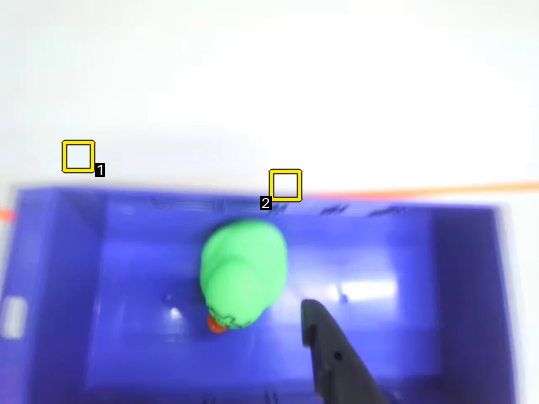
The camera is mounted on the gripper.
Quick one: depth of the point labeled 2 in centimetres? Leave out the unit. 23
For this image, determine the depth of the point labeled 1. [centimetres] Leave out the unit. 22
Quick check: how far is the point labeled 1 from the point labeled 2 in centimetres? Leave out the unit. 16
